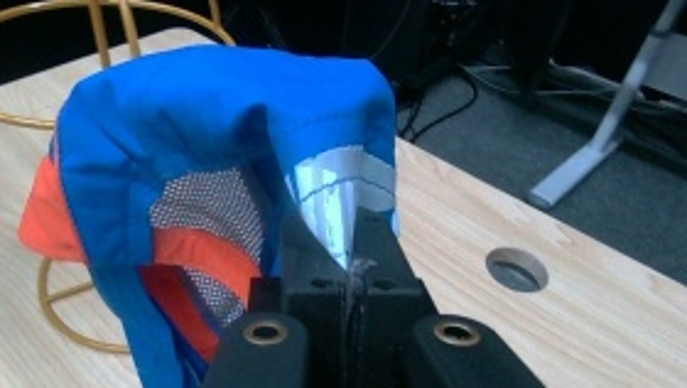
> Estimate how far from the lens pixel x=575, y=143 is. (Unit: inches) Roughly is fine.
70 inches
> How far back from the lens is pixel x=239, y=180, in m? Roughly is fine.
0.13 metres
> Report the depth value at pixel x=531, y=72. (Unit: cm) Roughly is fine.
170 centimetres
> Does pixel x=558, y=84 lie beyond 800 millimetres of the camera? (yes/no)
yes
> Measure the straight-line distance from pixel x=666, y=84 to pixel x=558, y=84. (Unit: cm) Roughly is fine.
45 centimetres
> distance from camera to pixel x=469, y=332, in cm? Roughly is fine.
8 centimetres
